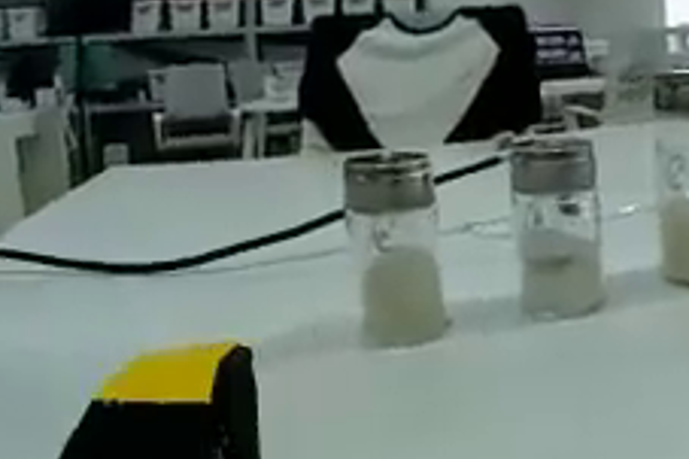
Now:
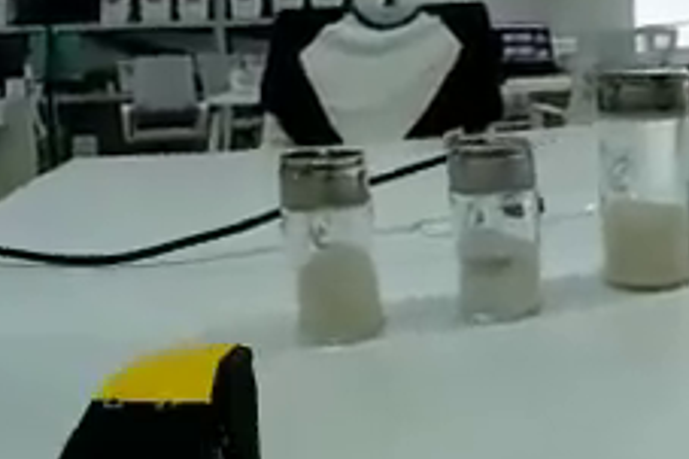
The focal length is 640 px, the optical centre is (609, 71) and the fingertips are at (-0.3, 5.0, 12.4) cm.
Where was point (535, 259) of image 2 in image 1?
[596, 258]
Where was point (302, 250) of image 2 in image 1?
[365, 253]
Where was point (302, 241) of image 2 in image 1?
[365, 244]
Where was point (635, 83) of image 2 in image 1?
out of view
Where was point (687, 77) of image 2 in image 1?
out of view
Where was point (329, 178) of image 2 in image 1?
[395, 181]
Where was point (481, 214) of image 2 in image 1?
[539, 214]
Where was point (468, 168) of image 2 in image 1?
[530, 169]
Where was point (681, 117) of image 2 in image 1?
out of view
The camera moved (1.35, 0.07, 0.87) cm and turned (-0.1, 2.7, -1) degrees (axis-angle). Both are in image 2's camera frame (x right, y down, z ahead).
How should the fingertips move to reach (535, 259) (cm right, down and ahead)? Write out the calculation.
In image 1: (596, 258)
Lens distortion: small
With the camera's turn undone = (596, 258) rotated by (0.1, -2.7, 1) degrees = (563, 257)
Shift in x = 563 - 535 = 28 px
Pixels from centre = 563 - 609 = -46 px
Depth = (focal length · move right - pixels from centre · move ahead) / shift = (640 · 1.35 - (-46) · 0.87) / 28 = (864 - (-40.02)) / 28 = 904.02 / 28 = 32.3 cm
Right of the camera ≈ -3.8 cm
Down from the camera ≈ 9.8 cm
Offset = (right, down, depth) - fingertips = (-3.8, 9.8, 32.3) - (-0.3, 5.0, 12.4) = (-3.5, 4.8, 19.9) cm
Between the fingers? no
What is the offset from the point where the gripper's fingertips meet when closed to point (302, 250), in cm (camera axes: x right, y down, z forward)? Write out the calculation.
In image 1: (365, 253)
Lens distortion: too large to triangulate
Depth by eye ≈ 26.2 cm
Right of the camera ≈ -14.1 cm
Down from the camera ≈ 8.2 cm
Offset = (right, down, depth) - fingertips = (-14.1, 8.2, 26.2) - (-0.3, 5.0, 12.4) = (-13.8, 3.2, 13.8) cm
Between the fingers? no
